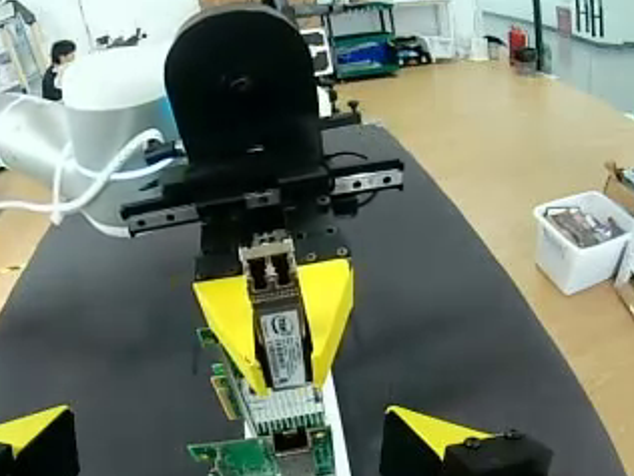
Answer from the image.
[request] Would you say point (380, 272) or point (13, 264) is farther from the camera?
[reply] Point (13, 264)
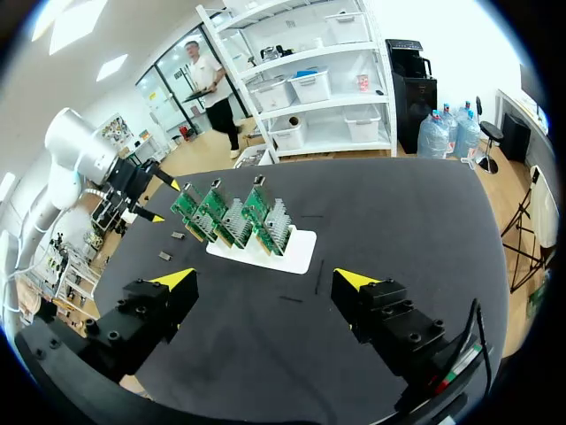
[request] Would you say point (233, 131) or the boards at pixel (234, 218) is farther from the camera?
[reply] Point (233, 131)
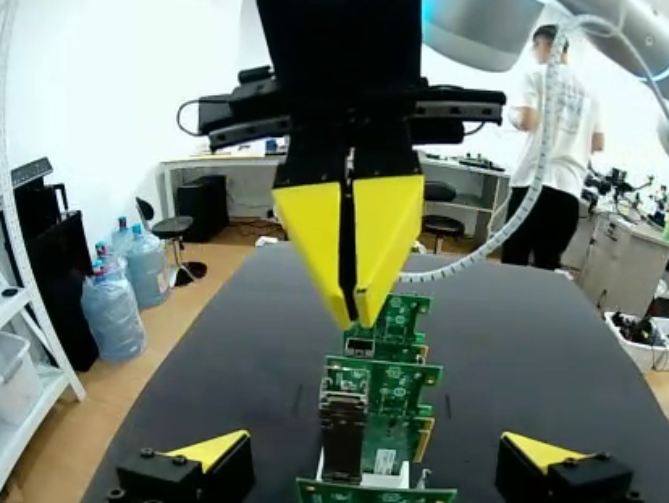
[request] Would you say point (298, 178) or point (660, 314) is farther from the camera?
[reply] Point (660, 314)
